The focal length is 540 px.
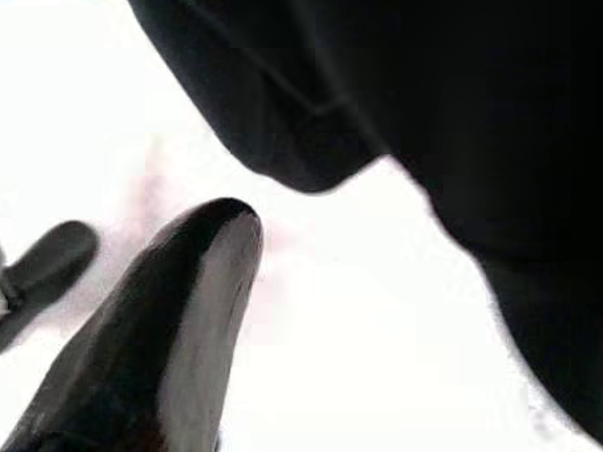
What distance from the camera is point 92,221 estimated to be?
26.35 inches

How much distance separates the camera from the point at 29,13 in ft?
2.305

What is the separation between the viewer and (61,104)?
684 mm

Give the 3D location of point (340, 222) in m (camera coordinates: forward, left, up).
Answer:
(0.689, -0.050, 0.005)

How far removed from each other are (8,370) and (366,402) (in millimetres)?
419

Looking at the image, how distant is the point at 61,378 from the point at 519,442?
0.719 metres

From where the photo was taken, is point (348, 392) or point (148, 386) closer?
point (148, 386)

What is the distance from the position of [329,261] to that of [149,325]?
62.2 cm

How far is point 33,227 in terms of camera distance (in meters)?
0.665

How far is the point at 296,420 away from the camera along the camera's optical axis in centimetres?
65.1

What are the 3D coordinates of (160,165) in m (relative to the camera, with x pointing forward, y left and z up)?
(0.683, 0.178, 0.077)

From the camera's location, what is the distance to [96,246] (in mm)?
665

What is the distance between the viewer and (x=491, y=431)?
0.671m

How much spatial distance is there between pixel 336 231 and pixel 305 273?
6.5 centimetres

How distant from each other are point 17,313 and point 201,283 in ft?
2.033

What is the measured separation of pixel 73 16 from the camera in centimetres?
70.2

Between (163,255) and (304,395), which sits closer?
(163,255)

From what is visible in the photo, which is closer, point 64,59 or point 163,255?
point 163,255

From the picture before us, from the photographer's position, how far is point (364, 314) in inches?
26.76

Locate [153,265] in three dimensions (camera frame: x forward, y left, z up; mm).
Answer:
(71, 19, -5)

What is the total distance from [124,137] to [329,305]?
1.101ft
